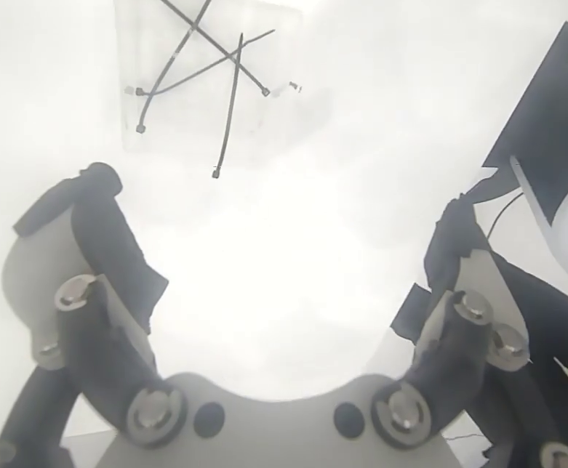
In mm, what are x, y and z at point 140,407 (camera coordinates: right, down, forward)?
(-26, 30, 64)

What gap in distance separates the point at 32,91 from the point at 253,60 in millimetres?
139

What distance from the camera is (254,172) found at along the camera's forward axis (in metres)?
0.264

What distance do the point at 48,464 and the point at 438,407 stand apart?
0.252 ft

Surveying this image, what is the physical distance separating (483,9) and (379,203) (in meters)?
0.176

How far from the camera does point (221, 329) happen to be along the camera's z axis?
38.9 cm

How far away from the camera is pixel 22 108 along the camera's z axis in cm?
19.6

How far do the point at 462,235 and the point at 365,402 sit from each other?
0.200 ft

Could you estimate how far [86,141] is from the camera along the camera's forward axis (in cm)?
21.8

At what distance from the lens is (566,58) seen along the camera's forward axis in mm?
546

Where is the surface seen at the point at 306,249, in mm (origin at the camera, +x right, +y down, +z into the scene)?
(23, 13, 337)

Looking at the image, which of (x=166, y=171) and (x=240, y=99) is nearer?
(x=240, y=99)

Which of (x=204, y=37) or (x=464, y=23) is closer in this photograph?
(x=204, y=37)

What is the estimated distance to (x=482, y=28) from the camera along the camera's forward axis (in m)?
0.224

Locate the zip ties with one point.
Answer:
(195, 27)

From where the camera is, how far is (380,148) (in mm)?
275

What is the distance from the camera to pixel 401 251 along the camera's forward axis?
0.370 meters

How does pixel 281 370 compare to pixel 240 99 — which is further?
pixel 281 370
